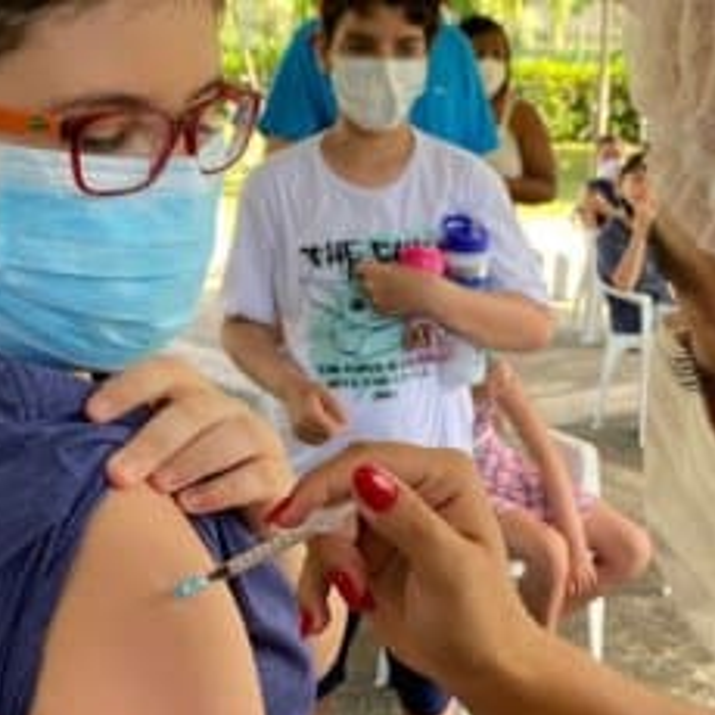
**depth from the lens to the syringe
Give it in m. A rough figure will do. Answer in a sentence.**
The syringe has a depth from the camera of 0.86 meters.

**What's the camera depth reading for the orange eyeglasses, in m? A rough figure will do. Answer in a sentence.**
In camera coordinates, the orange eyeglasses have a depth of 0.86 meters.

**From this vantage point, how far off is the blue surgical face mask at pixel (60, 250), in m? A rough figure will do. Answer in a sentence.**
The distance between the lens and the blue surgical face mask at pixel (60, 250) is 0.88 meters.

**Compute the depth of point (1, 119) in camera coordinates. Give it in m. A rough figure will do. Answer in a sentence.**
From the viewpoint of this photo, point (1, 119) is 0.84 meters away.

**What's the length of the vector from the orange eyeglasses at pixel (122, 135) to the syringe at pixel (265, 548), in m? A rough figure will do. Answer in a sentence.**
The syringe at pixel (265, 548) lies at a distance from the orange eyeglasses at pixel (122, 135) of about 0.16 meters.

